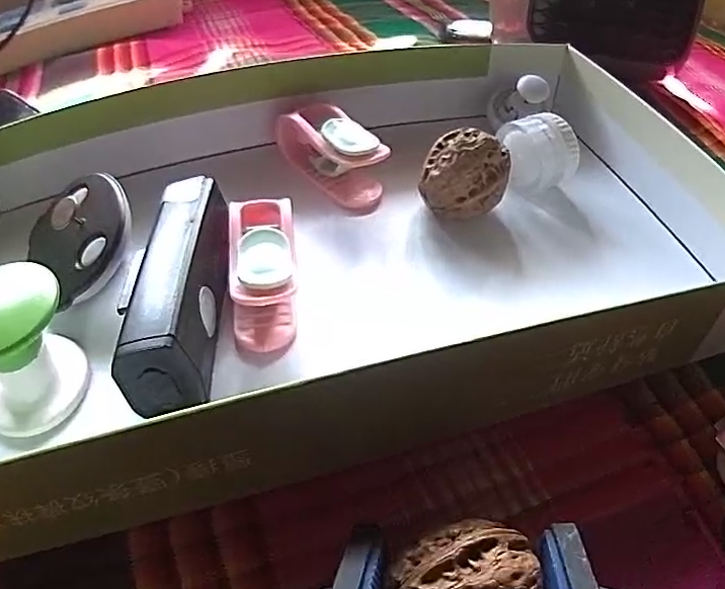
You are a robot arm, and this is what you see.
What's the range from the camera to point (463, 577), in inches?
3.8
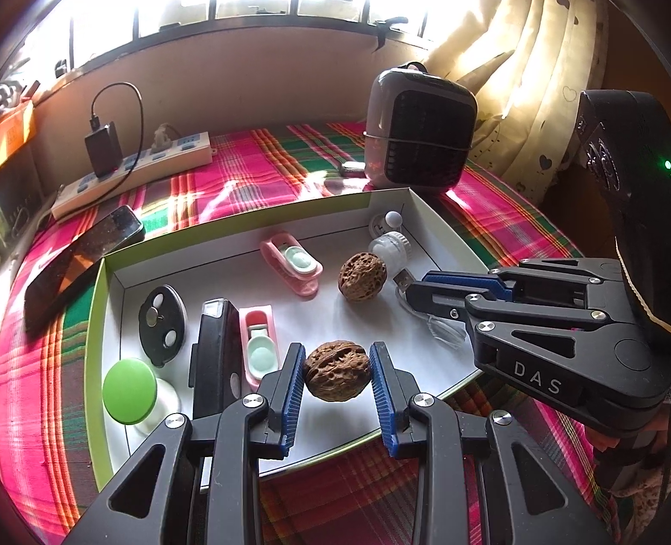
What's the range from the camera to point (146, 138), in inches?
13.0
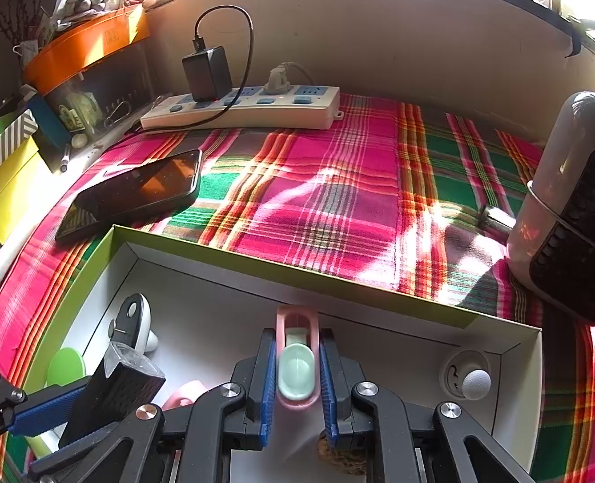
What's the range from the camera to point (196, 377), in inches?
4.6
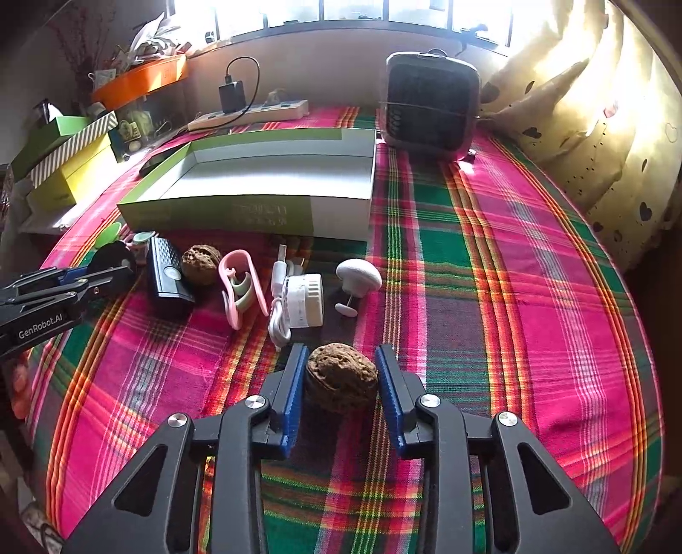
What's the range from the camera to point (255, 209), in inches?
6.6
